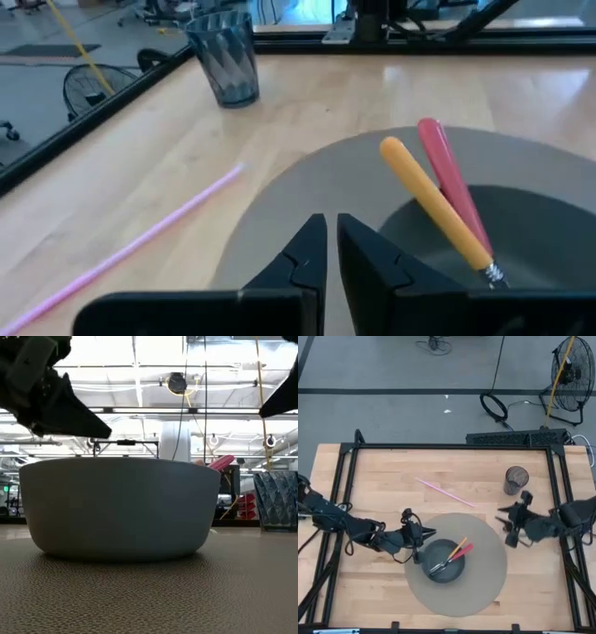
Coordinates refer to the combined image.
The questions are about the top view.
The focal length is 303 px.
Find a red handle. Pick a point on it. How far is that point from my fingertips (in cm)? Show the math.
Where the fingertips would meet: pixel (328, 224), depth ~ 11.0 cm
Red handle: pixel (454, 182), depth ~ 19.1 cm
Forward = object depth - fingertip depth = 19.1 - 11.0 = 8.1 cm
Right of the fingertips ~ 8.8 cm
Down from the fingertips ~ -1.2 cm
Straight-line distance = sqrt(forward**2 + right**2 + down**2) = sqrt(8.1**2 + 8.8**2 + (-1.2)**2) = 12.0 cm
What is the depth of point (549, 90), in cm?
38.4
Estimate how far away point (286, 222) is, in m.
0.27
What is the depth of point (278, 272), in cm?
6.5
